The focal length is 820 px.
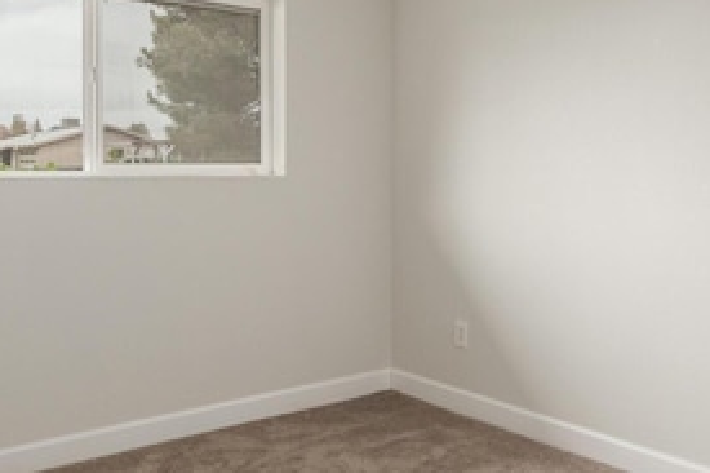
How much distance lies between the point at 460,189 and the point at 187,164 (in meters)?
1.27

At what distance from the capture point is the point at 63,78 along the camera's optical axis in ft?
10.5

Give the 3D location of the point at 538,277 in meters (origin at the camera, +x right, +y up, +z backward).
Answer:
(0.77, -0.16, -3.53)

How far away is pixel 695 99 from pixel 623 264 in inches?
26.8

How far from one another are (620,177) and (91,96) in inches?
83.8

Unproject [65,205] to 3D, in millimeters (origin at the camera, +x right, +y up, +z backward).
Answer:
(-1132, 126, -3149)

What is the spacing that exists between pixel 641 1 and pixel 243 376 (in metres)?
2.30

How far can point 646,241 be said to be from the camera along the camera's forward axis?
311 centimetres

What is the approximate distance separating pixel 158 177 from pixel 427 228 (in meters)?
1.36

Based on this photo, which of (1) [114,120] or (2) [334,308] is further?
(2) [334,308]

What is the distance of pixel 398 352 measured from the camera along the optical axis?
169 inches

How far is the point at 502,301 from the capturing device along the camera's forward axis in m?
3.70

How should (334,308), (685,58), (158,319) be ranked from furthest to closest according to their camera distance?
(334,308) > (158,319) > (685,58)

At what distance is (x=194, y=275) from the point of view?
3547mm

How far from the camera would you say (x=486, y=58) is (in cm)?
366

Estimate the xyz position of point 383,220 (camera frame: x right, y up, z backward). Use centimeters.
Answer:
(14, 9, -423)

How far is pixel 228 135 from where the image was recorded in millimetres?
3744

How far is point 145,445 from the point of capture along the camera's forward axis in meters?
3.44

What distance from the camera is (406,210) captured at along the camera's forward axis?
4.16 meters

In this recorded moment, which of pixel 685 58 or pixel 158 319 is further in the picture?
pixel 158 319

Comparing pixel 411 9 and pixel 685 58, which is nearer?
pixel 685 58

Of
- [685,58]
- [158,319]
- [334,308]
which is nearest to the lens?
[685,58]

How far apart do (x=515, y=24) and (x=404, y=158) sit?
3.08 ft
